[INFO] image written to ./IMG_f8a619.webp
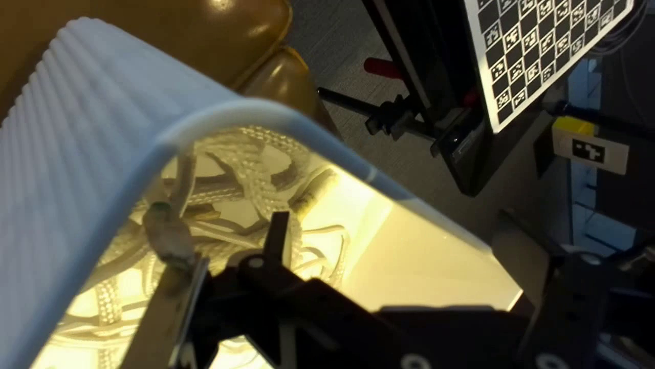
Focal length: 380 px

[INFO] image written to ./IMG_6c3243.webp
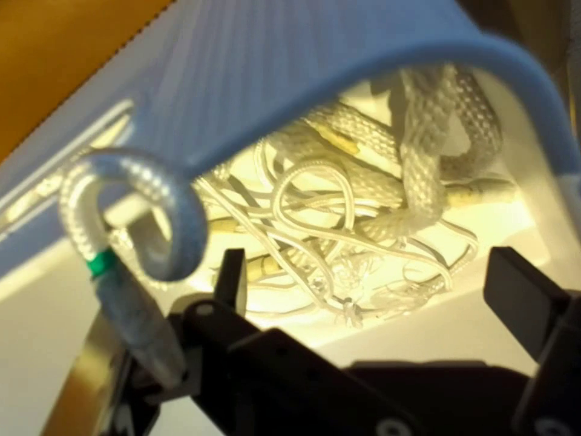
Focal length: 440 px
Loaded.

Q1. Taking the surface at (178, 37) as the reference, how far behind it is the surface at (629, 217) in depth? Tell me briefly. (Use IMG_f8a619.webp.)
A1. Close to 287 cm.

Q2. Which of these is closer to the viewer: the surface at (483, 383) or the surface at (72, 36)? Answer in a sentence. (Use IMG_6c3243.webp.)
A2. The surface at (483, 383) is nearer the lens.

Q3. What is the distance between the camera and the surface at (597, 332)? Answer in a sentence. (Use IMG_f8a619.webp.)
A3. Its depth is about 8 cm.

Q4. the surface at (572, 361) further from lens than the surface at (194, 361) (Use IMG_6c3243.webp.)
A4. Nope.

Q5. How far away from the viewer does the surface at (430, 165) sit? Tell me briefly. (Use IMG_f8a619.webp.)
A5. 180 cm, roughly.

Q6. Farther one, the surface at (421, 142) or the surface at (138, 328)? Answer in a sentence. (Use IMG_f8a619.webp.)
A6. The more distant is the surface at (421, 142).

